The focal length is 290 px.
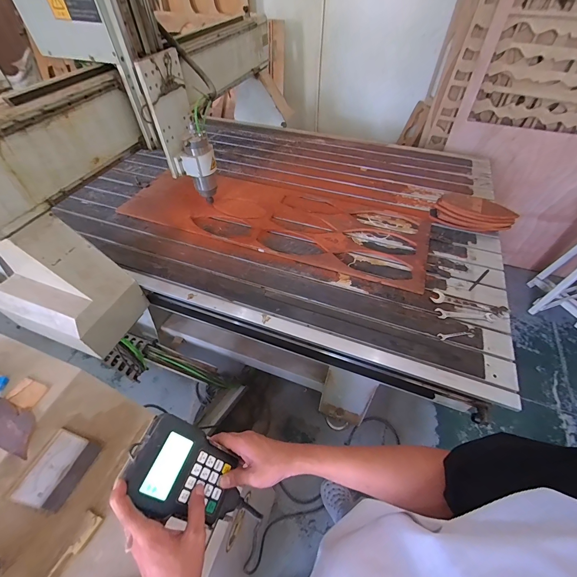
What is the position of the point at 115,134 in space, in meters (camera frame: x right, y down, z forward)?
(-0.609, -0.543, 1.008)

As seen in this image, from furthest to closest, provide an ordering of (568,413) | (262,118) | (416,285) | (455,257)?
(262,118) → (568,413) → (455,257) → (416,285)

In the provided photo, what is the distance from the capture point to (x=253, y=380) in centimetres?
152.9

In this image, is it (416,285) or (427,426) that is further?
(427,426)

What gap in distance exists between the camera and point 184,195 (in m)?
1.386

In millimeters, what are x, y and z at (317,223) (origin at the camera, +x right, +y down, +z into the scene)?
(133, -297, 1301)

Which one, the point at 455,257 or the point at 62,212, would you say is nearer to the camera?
the point at 455,257

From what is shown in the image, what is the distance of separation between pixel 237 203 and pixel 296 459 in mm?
1160

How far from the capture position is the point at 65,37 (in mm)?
909

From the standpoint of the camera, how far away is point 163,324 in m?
1.493

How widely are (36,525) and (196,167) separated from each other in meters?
1.114

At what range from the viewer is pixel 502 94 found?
5.769ft

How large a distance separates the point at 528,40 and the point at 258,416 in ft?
8.569

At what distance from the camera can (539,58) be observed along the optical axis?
5.574 feet

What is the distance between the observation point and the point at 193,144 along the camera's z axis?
110.8 cm

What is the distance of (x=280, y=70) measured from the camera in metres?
2.267

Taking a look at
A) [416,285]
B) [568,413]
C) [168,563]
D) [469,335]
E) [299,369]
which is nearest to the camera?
[168,563]

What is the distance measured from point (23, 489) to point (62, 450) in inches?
2.36

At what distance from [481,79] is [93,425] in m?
2.369

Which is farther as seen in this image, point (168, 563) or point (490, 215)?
point (490, 215)

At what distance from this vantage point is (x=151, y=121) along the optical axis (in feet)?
3.425

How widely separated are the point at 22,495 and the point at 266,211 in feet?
3.783

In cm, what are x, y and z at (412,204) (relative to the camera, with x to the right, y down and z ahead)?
(60.6, -40.8, 139.5)
